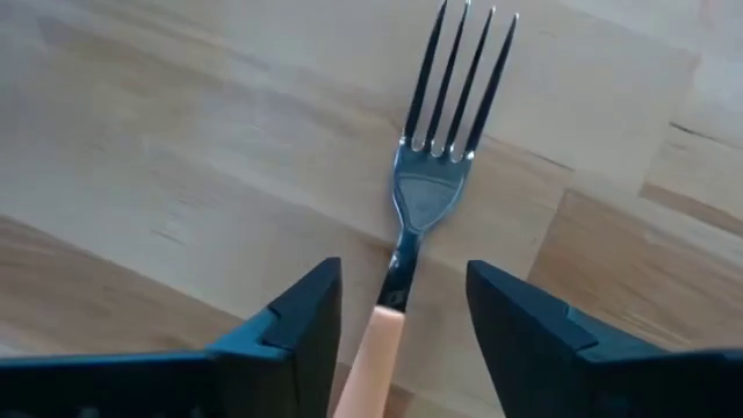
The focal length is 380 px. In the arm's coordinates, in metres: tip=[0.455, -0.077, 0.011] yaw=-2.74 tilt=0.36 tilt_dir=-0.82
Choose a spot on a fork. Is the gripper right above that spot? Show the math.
Fork: at (430, 174)
Spot straight below the gripper: (415, 265)
Error right in the picture ≈ 0.004 m
Error up in the picture ≈ 0.029 m
Picture right, in the arm's axes = (cos(yaw), sin(yaw)) = (cos(-2.74), sin(-2.74)) = (-0.920, -0.391)
Picture up, in the arm's axes = (-sin(yaw), cos(yaw)) = (0.391, -0.920)
Move = error right × picture right + error up × picture up = 0.004 × (-0.920, -0.391) + 0.029 × (0.391, -0.920) = (0.008, -0.028) m
New position = tip + move = (0.455, -0.077) + (0.008, -0.028) = (0.463, -0.105) m
Length of the move = √(0.008² + (-0.028)²) = 0.029 m
Lined up (within 0.02 m)? 0.029 ≥ 0.02, so no
